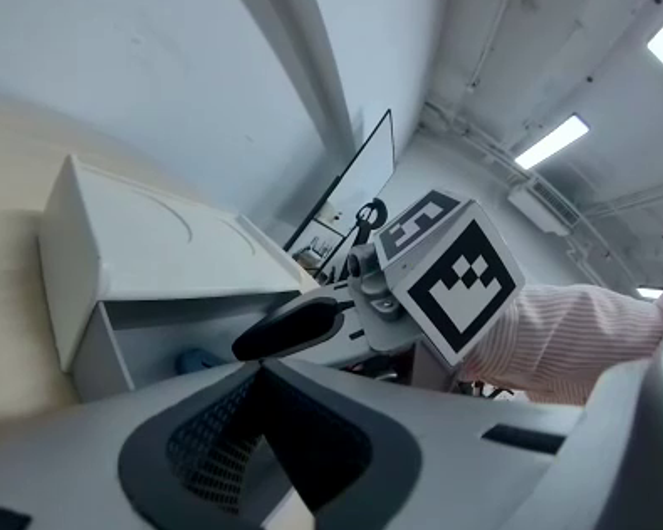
Measured point to point, the surface at 319,166 and the surface at 318,104 are 63.2 centimeters apart.
From where the picture was taken, the surface at 319,166 is about 189.6 centimeters away.
Looking at the surface at 318,104 and the surface at 131,146, what sits nearer the lens is the surface at 131,146.
From the lens, the surface at 388,163 is about 216.2 centimeters away.
Measured from the camera, the farther of the surface at 62,111 and the surface at 158,77 is the surface at 158,77.
